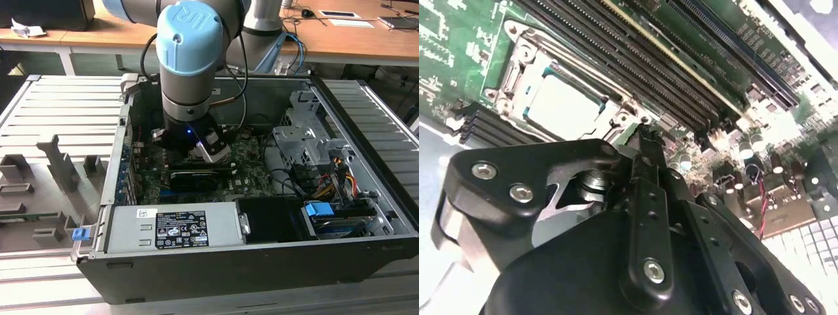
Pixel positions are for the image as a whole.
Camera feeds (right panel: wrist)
Planning a pinch grasp: is the cpu at (559, 105) narrower than the 7.7 cm finger gap? Return a boolean. Answer: true
